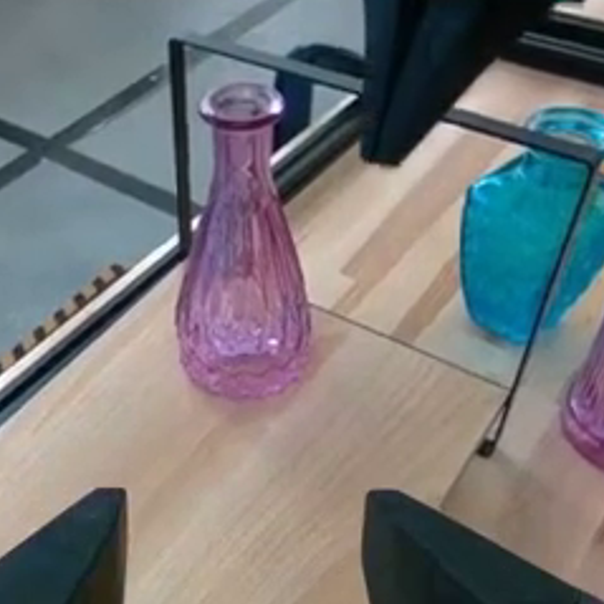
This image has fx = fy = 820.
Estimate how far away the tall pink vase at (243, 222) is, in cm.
38.9
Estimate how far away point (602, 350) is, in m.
0.404
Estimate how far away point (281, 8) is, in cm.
277.6
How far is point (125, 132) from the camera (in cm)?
229.2
